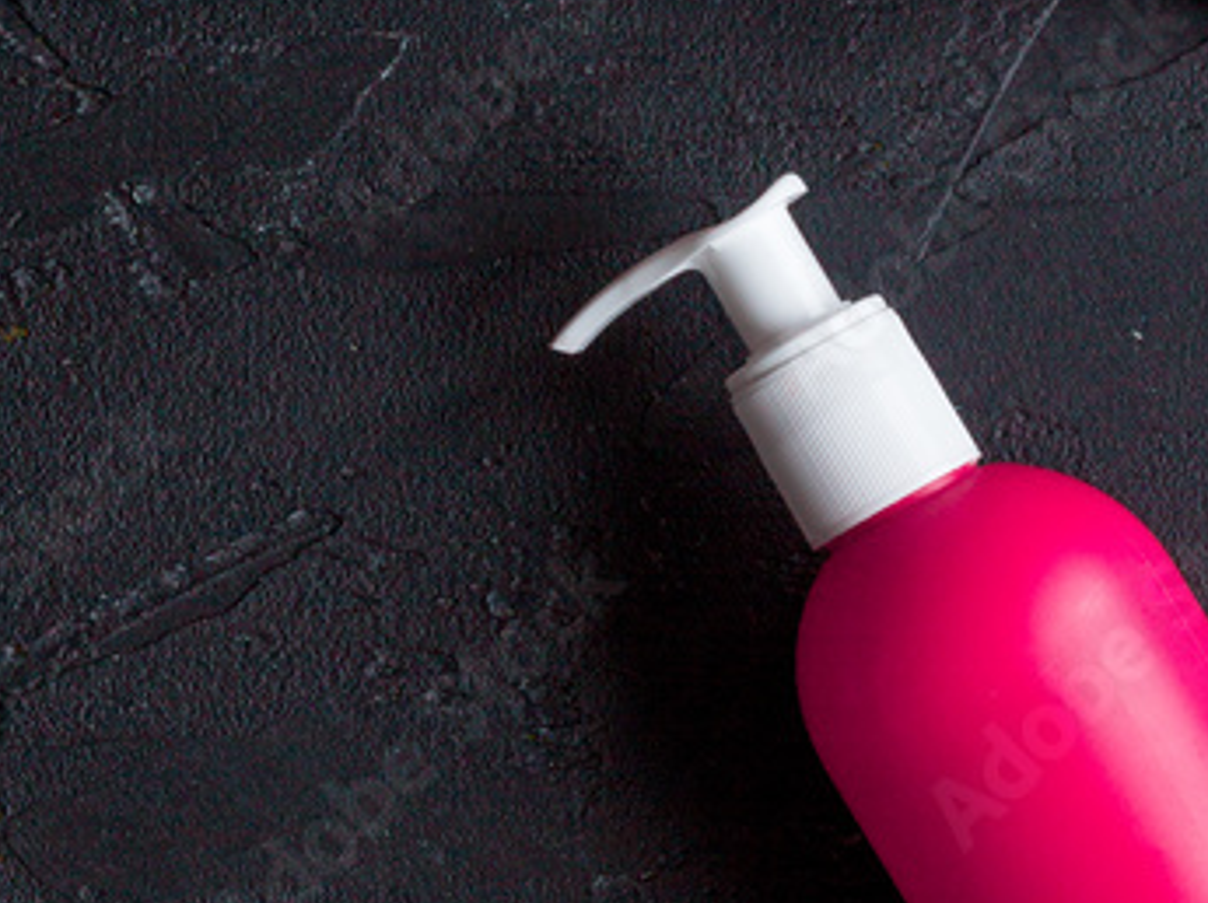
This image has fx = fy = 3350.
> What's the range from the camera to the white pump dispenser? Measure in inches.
Maybe 16.9 in.
